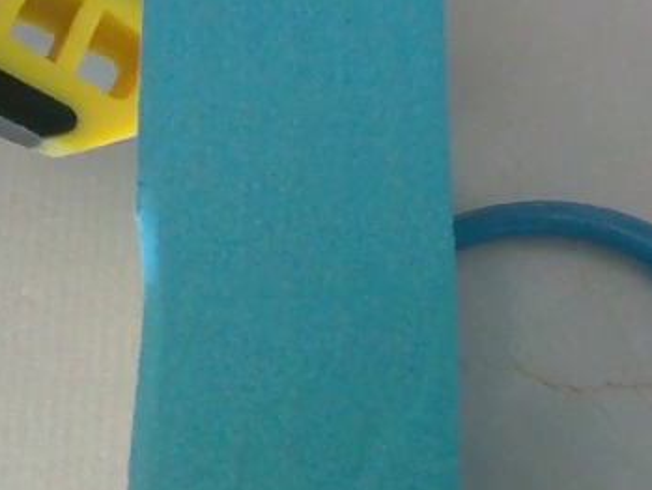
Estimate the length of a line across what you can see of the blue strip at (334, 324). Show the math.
True size: about 2.4 cm
Edge pixels: (144, 328), (454, 322)
Apparent size = sqrt((454 - 144)^2 + (328 - 322)^2) = 310 px
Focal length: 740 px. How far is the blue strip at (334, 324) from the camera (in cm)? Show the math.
Distance from the camera = focal length * true size / apparent size = 740 * 2.4 / 310 = 5.7 cm
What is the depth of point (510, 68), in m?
0.19
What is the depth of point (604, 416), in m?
0.17
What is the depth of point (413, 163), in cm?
6.0
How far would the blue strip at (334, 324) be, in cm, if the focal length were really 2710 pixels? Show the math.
Distance from the camera = focal length * true size / apparent size = 2710 * 2.4 / 310 = 21.0 cm
